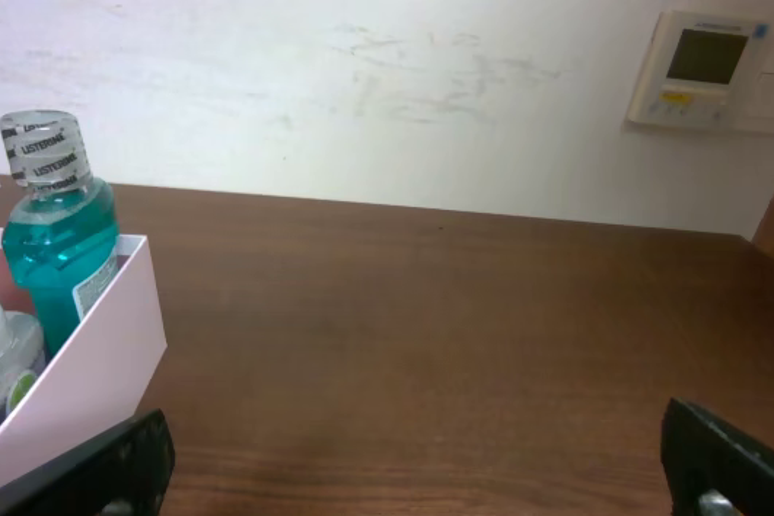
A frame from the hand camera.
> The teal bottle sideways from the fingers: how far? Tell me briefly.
Should be 7 inches left.
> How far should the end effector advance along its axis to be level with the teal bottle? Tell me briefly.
Roughly 6 inches.
